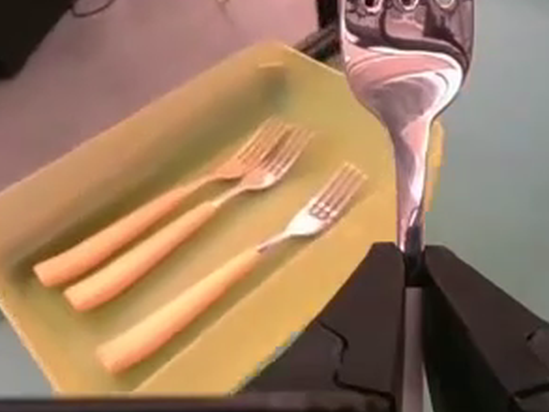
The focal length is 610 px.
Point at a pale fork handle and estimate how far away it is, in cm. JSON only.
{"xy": [128, 268], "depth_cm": 39.1}
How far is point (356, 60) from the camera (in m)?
0.110
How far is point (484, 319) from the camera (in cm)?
7.6
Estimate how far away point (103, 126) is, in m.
1.990
